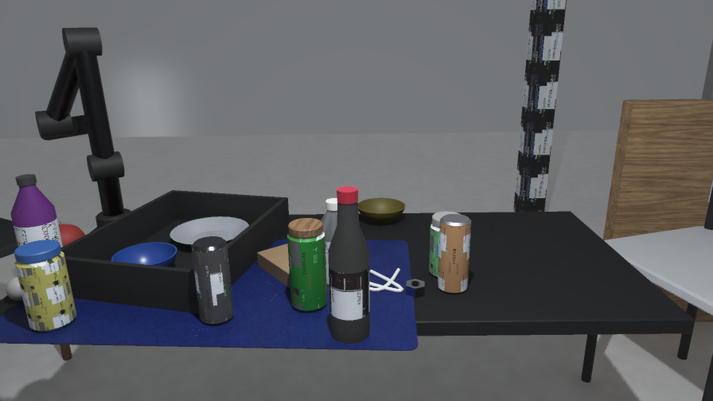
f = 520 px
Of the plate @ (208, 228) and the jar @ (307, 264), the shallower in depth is the jar.
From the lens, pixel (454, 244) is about 34.9 inches away.
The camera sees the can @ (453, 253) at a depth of 35.1 inches.
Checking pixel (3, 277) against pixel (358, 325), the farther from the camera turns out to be pixel (3, 277).
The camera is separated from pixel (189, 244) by 42.4 inches.
